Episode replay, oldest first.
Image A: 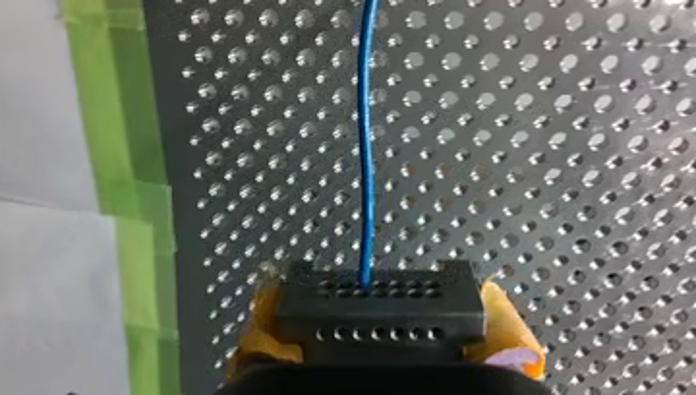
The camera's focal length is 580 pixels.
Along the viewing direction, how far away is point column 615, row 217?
321 mm
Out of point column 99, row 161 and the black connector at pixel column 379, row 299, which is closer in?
the black connector at pixel column 379, row 299
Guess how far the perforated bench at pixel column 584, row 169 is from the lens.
315 mm
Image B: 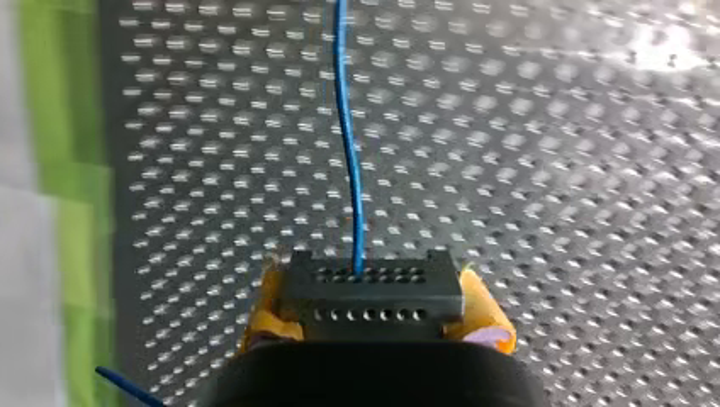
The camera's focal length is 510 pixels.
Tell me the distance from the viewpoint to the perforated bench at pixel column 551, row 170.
296 mm
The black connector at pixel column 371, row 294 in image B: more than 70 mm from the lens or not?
yes
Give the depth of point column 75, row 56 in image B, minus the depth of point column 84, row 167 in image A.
-73 mm
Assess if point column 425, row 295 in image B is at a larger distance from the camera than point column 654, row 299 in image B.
no
